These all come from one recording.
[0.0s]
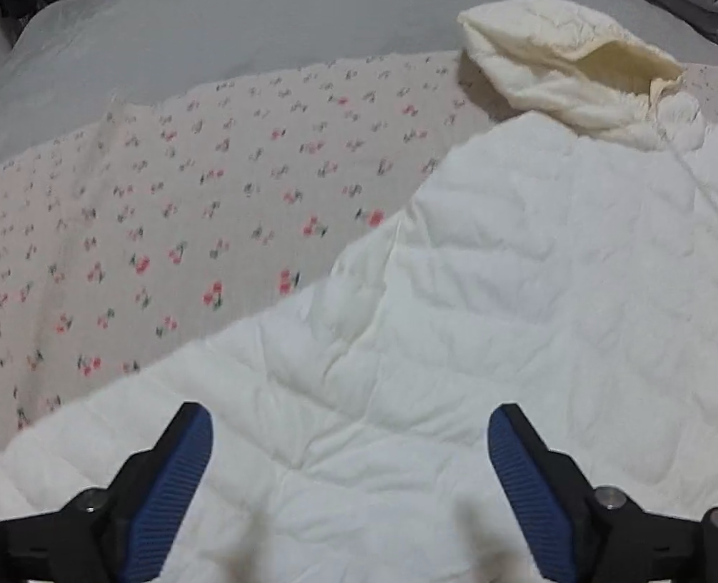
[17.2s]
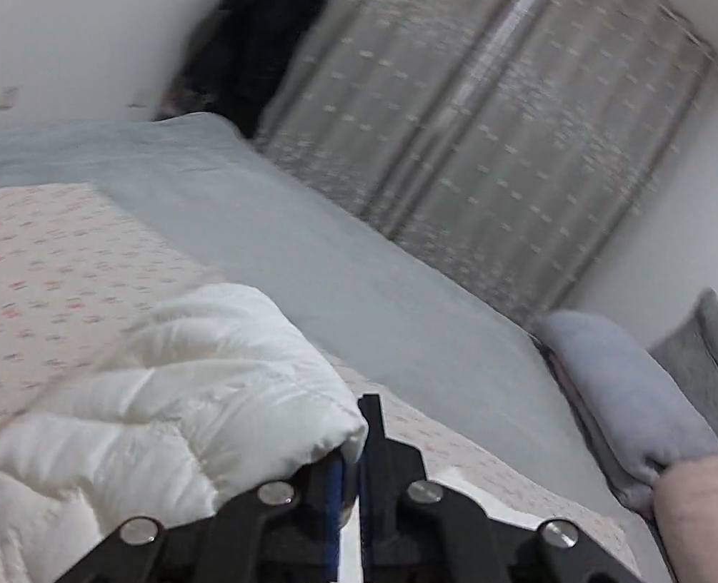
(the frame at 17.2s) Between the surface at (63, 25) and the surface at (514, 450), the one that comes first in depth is the surface at (514, 450).
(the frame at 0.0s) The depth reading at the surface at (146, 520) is 7 cm.
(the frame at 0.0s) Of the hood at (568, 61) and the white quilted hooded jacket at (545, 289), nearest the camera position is the white quilted hooded jacket.
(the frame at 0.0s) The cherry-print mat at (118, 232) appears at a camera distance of 28 cm.
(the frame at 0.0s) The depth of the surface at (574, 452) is 16 cm.
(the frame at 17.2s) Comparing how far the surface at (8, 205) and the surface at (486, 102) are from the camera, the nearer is the surface at (8, 205).
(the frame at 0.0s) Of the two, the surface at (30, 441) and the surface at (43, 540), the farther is the surface at (30, 441).
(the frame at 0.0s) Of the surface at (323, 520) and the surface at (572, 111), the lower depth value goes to the surface at (323, 520).
